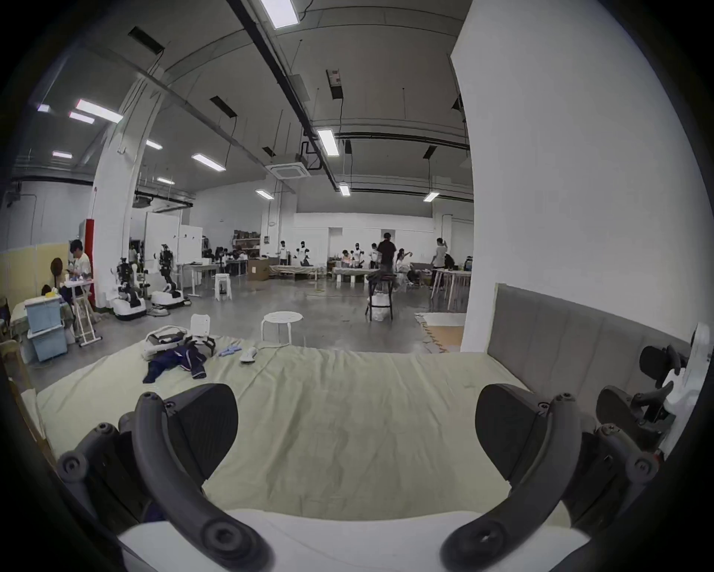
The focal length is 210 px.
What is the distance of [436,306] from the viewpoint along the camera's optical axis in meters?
4.420

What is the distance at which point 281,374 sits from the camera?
2.540 ft

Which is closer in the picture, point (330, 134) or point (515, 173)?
point (515, 173)

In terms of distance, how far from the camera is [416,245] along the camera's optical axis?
7909 millimetres

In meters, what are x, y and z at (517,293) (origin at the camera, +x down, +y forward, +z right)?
(0.029, 0.786, 0.730)

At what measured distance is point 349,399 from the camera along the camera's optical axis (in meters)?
0.649

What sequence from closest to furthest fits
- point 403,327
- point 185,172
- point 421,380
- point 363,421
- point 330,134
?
point 363,421, point 421,380, point 403,327, point 330,134, point 185,172

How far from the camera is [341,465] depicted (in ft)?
1.247

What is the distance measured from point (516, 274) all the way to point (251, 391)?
129.5 cm

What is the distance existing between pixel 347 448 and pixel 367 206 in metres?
8.458

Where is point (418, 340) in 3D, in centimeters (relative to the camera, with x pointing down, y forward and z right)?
(65.1, 246.4, 74.9)

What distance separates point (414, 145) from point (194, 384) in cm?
890.3

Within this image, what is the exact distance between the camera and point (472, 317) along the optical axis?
1382mm

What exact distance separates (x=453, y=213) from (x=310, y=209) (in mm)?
5933

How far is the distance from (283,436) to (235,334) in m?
2.269

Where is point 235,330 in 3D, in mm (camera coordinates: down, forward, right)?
(572, 2422, -1576)

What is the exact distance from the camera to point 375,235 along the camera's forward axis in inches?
316.63

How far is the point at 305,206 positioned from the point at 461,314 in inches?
281.58

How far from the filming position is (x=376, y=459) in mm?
402

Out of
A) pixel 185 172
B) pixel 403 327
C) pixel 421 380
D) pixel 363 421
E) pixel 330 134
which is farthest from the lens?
pixel 185 172

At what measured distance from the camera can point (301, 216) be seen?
8.109m

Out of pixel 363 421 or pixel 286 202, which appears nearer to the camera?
pixel 363 421

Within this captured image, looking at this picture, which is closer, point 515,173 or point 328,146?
point 515,173
